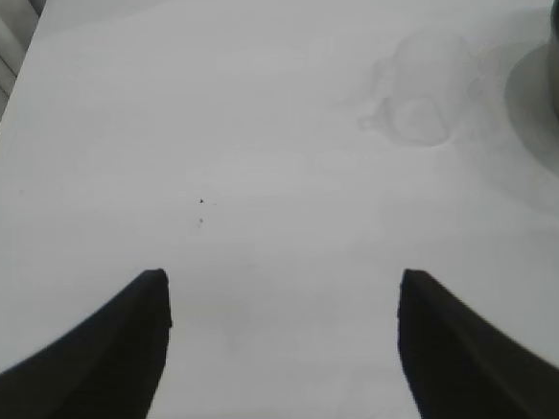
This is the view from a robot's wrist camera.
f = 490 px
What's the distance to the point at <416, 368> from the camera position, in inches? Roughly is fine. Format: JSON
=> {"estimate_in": 4}
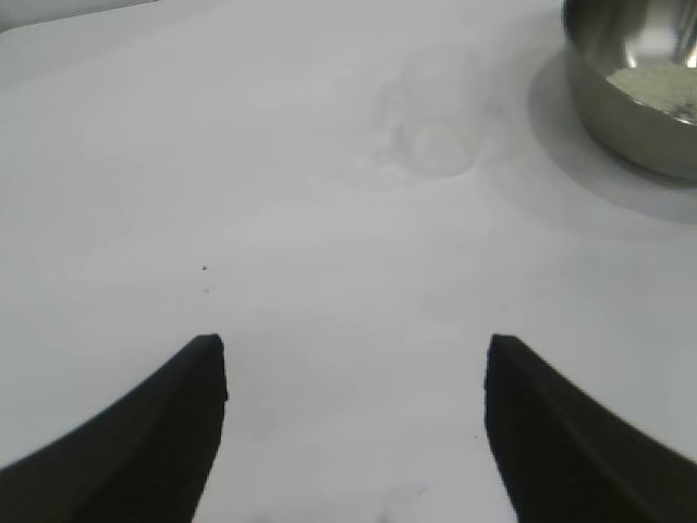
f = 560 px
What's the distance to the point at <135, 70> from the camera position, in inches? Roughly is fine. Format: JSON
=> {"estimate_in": 20}
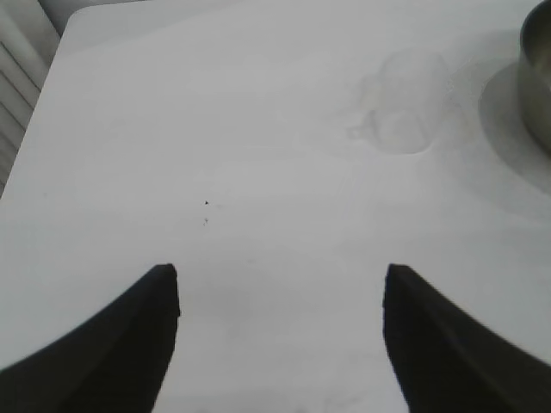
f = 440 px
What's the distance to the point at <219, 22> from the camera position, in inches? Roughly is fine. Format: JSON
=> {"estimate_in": 22}
